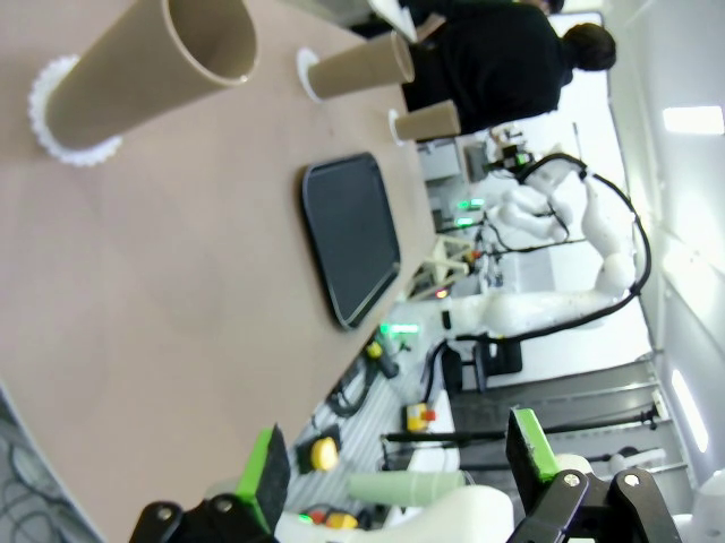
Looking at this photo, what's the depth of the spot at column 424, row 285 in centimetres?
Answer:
239.8
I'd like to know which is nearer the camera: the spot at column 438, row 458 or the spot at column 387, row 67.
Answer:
spot at column 387, row 67
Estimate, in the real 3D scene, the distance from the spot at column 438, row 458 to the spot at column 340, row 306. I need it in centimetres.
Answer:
96.6
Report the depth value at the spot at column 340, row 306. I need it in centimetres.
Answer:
63.6
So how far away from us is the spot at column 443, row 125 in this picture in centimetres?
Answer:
95.4
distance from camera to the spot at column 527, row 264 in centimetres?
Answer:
272.0
